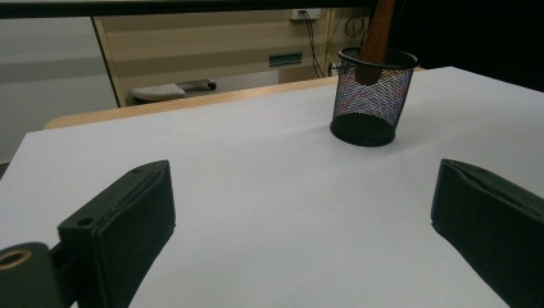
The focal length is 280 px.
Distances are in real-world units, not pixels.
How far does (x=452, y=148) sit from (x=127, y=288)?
14.60 inches

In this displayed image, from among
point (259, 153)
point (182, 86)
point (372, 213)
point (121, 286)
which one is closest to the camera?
point (121, 286)

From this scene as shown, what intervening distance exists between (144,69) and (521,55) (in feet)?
4.73

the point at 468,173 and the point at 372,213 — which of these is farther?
the point at 372,213

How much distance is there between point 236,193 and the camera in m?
0.26

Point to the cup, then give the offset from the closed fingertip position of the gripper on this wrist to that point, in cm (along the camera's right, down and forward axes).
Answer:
(371, 96), offset (9.9, -7.0, 19.0)

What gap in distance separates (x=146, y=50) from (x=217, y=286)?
4.440 feet

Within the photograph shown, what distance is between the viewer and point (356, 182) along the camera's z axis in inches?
10.85

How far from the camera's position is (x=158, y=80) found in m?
1.38

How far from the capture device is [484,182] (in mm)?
75

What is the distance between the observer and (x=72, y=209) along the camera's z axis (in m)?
0.24

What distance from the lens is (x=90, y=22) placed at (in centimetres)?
111.0

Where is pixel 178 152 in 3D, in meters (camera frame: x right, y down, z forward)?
(-0.107, -0.003, 0.319)

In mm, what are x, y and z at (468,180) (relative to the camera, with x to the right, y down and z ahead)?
(56, 7, 79)

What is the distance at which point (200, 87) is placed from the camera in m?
2.17

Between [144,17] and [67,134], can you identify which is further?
[144,17]

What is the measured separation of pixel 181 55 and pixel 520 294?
1.49 meters

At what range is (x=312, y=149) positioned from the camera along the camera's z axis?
32.7 cm

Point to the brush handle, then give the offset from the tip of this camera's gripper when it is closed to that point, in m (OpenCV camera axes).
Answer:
(376, 39), offset (0.112, -0.142, 0.211)
